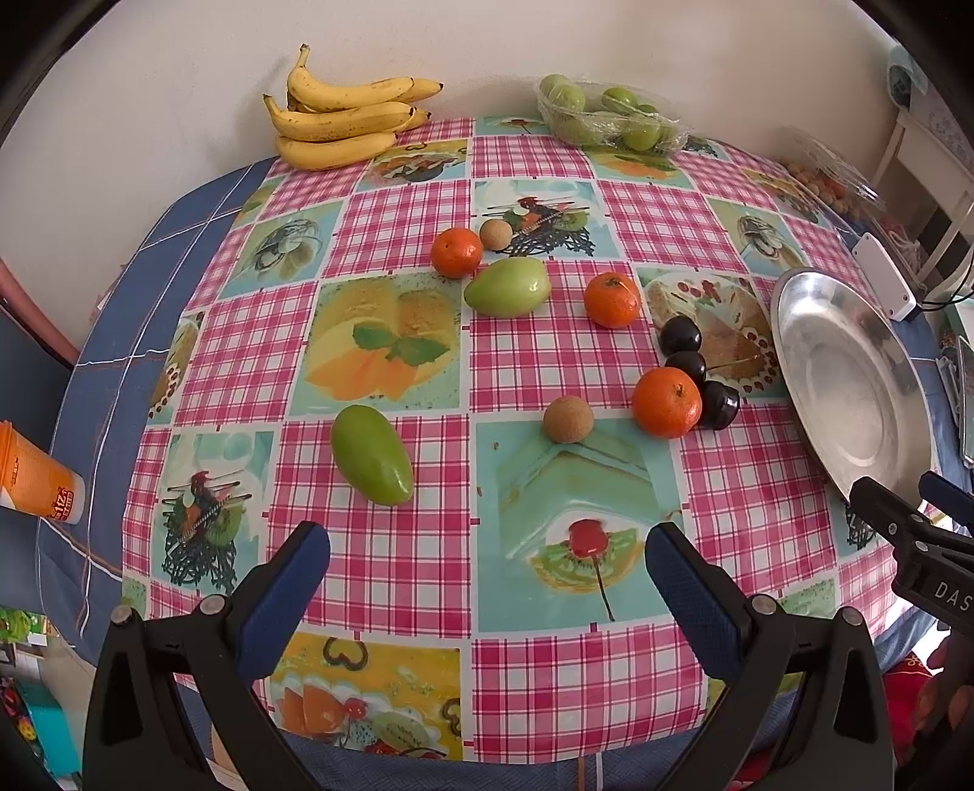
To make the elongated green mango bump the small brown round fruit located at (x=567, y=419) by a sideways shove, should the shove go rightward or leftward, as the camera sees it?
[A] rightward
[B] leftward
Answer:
A
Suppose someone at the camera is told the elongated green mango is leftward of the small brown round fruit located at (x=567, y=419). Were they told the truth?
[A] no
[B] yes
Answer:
B
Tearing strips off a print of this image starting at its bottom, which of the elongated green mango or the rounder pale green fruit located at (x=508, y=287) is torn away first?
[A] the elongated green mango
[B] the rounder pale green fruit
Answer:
A
